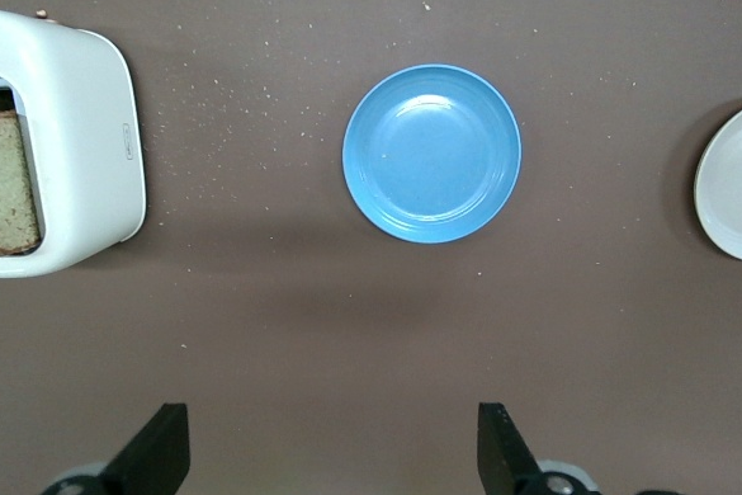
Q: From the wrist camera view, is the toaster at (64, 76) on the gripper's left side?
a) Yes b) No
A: a
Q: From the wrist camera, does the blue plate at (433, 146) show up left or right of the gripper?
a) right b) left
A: a
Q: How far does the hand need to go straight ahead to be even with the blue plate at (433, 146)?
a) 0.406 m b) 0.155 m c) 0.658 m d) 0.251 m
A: a
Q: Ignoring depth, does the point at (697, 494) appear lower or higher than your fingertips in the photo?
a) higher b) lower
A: b
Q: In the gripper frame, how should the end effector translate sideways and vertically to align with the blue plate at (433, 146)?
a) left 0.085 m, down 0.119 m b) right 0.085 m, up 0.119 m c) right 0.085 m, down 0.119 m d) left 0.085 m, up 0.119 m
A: b
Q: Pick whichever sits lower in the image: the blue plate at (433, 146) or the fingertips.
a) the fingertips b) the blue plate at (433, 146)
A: a
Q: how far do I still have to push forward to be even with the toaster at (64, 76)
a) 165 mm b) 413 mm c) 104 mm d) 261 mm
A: d
